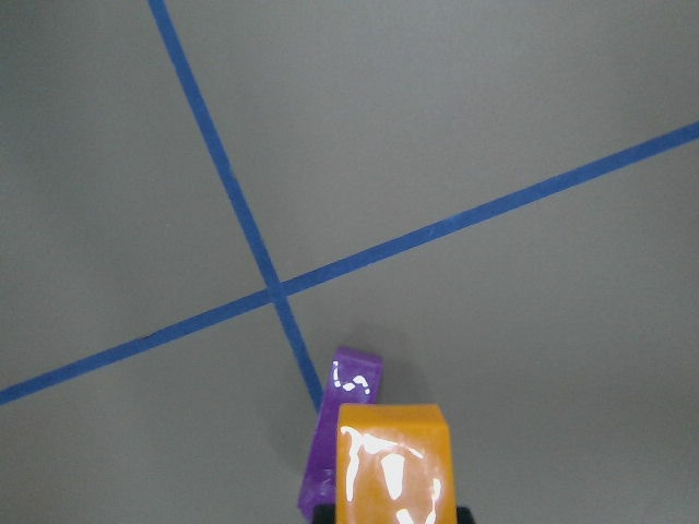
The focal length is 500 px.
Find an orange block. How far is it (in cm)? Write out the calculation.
Location: (394, 448)
Edge pixels: (338, 463), (451, 463)
Span in pixels = 451 - 338 = 113 px
Physical span ~ 3.1 cm
Depth = focal length * physical span / span in pixels = 500 * 3.1 / 113 = 13.7 cm
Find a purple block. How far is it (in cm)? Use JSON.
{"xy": [355, 373], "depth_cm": 31.1}
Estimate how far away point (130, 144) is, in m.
0.339
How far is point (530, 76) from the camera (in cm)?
31.5
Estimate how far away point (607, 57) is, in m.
0.310
